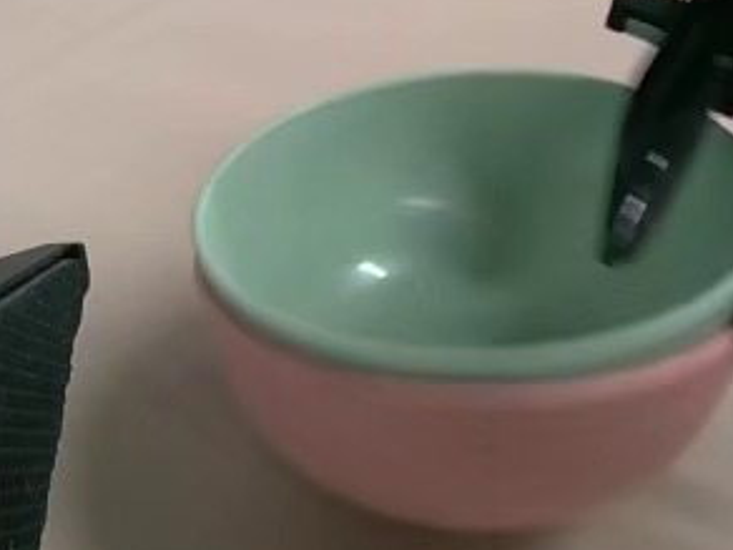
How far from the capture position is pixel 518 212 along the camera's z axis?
10.60 inches

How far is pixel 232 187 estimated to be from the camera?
237mm

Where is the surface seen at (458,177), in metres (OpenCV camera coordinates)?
(0.025, -0.027, 0.274)

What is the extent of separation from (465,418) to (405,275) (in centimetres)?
9.9

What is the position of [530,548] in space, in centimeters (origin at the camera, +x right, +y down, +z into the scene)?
(3.7, 6.2, 23.4)

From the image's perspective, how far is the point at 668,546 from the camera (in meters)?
0.24

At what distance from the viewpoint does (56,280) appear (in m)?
0.09

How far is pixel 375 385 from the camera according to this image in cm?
17.7

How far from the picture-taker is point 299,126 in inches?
10.13

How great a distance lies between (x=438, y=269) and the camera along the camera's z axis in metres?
0.27

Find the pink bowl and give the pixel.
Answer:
(460, 448)

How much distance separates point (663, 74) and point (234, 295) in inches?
4.18

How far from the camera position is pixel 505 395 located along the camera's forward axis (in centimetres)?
17.3

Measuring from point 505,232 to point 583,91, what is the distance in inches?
1.69

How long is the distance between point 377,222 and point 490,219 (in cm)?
3.1
